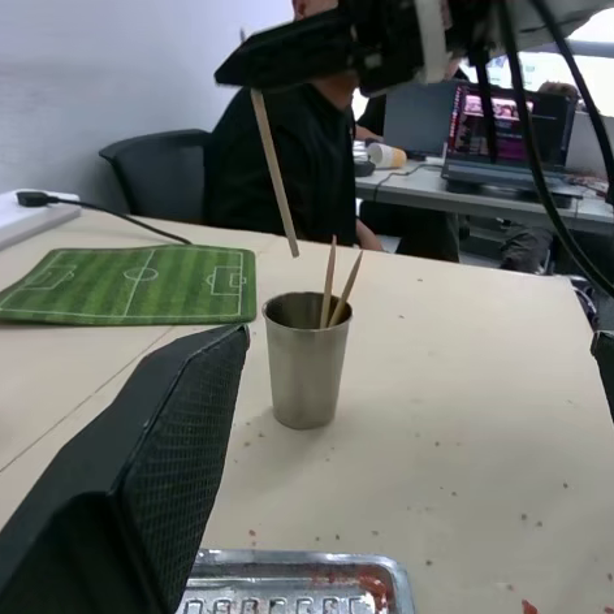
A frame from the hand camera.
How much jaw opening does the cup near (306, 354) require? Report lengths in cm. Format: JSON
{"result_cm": 5.0}
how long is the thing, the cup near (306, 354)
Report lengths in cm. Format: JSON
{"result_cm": 9.9}
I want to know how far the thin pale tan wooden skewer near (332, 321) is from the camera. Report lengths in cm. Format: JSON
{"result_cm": 36.7}
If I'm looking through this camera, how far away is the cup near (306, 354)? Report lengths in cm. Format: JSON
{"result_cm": 34.1}
